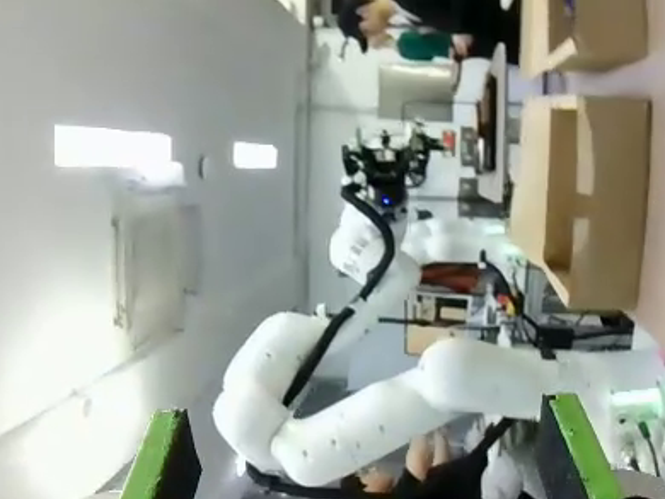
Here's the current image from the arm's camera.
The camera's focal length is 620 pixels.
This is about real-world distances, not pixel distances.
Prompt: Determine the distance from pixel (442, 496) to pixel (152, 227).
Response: 199 cm.

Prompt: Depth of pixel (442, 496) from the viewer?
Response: 270 cm.

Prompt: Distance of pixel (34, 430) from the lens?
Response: 225 cm.

